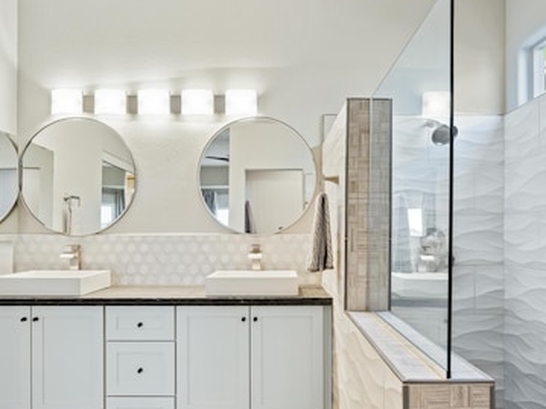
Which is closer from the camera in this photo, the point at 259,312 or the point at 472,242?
the point at 259,312

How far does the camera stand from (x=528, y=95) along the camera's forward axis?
10.4 feet

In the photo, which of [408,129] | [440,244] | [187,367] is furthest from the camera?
[187,367]

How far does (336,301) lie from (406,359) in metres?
1.17

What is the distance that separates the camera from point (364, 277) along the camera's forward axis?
2103mm

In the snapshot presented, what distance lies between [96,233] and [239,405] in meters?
1.40

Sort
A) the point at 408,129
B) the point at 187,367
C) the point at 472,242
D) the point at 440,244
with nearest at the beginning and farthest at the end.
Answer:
the point at 440,244, the point at 408,129, the point at 187,367, the point at 472,242

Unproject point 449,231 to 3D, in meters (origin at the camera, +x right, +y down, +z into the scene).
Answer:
(0.41, 0.07, 1.24)

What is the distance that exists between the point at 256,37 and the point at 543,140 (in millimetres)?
1756

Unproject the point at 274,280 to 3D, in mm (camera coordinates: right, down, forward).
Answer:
(9, 401, 2770)

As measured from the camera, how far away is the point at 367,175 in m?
2.07

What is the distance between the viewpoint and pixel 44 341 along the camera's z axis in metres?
2.70

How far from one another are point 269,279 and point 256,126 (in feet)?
3.38

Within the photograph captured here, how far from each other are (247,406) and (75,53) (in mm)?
2353

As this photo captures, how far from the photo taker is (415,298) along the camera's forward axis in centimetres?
157

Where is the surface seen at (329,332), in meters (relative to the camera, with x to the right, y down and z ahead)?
(0.29, 0.66, 2.70)

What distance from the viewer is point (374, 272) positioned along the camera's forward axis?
2082 millimetres

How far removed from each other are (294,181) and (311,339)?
103 centimetres

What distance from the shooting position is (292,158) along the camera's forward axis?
130 inches

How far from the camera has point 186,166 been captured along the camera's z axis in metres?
3.34

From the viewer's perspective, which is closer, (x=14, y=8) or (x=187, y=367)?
(x=187, y=367)

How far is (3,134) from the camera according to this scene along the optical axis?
3.18 m

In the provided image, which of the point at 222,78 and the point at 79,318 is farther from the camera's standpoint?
the point at 222,78
